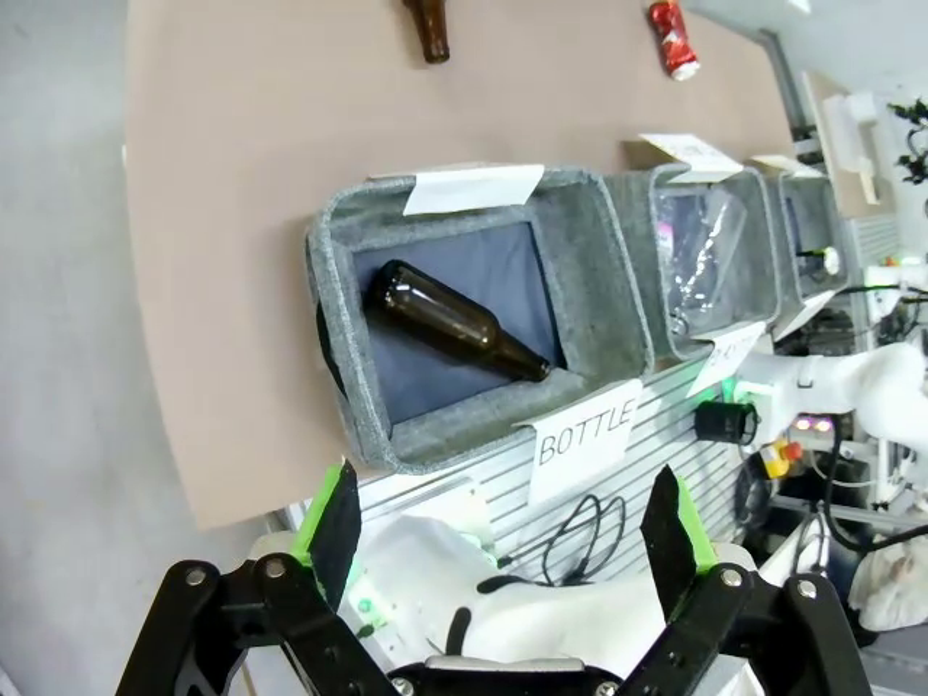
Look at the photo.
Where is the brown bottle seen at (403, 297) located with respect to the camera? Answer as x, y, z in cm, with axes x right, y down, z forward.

(-5.0, -4.7, 42.4)

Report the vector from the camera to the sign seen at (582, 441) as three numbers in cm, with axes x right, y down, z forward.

(10.7, 7.8, 46.9)

